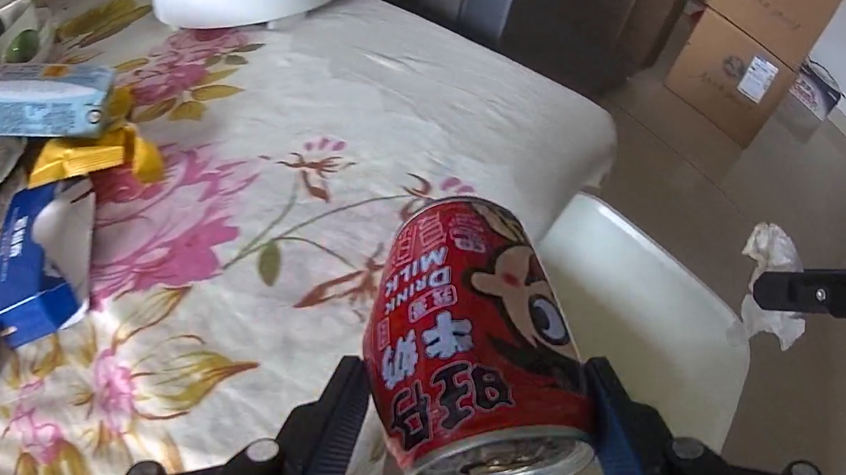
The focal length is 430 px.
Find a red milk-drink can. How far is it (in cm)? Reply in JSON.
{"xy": [470, 353], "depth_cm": 9.5}
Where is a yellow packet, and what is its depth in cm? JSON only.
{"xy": [136, 148], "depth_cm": 19.0}
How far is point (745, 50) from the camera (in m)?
0.899
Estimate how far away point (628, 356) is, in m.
0.416
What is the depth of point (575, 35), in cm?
61.4
